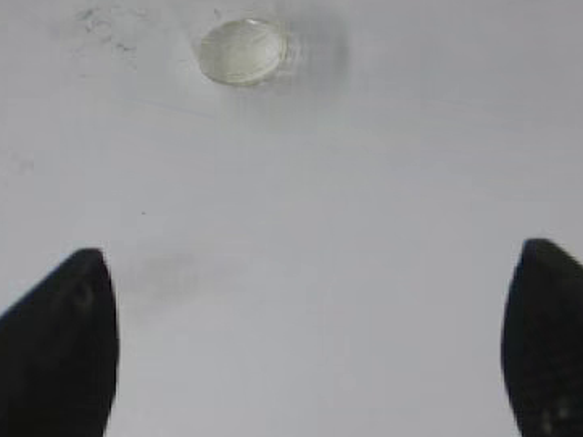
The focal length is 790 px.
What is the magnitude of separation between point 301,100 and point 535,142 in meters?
0.13

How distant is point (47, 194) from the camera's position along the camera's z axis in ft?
1.37

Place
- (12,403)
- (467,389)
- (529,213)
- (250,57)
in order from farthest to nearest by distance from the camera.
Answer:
1. (250,57)
2. (529,213)
3. (467,389)
4. (12,403)

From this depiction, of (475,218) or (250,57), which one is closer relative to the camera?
(475,218)

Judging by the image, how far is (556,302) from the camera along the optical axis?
103 mm

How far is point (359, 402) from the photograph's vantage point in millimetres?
343

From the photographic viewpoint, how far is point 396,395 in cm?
34.3

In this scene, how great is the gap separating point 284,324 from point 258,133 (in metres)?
0.11

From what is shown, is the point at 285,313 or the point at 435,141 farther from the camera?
the point at 435,141

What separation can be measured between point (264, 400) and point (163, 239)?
0.319 feet

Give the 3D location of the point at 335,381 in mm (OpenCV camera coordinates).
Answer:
(19, 70, 349)

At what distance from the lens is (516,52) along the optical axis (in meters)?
0.44

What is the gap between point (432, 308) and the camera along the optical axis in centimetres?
36.1

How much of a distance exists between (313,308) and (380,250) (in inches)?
1.71

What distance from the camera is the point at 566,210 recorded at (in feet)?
1.25

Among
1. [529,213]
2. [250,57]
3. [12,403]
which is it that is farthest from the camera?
[250,57]

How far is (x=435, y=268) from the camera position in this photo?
1.218 feet

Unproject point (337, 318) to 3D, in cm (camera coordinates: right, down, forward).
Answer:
(2.1, 4.5, 36.4)

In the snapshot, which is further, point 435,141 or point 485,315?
point 435,141

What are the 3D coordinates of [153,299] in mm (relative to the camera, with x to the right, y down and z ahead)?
(-64, 37, 378)

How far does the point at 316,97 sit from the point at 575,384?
34.6cm

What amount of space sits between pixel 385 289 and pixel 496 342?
0.178ft

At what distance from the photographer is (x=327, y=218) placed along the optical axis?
0.39 m
